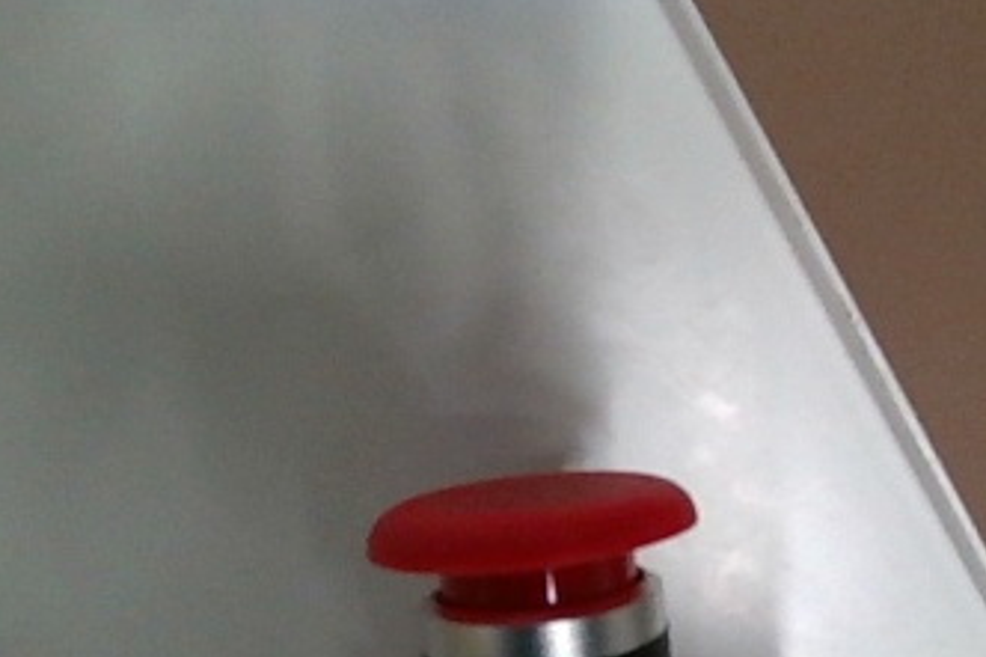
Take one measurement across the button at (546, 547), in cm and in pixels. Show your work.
Physical size ≈ 3.3 cm
Endpoints: (372, 560), (663, 539)
Apparent size = √((663 − 372)² + (560 − 539)²) = 292 px
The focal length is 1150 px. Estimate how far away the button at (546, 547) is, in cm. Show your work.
Depth = focal length × physical size / apparent size = 1150 × 3.3 / 292 = 13.0 cm
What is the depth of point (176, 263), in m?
0.162
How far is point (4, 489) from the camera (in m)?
0.162
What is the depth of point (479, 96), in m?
0.165
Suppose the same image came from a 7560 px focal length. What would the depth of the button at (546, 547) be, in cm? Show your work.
Depth = focal length × physical size / apparent size = 7560 × 3.3 / 292 = 85.4 cm
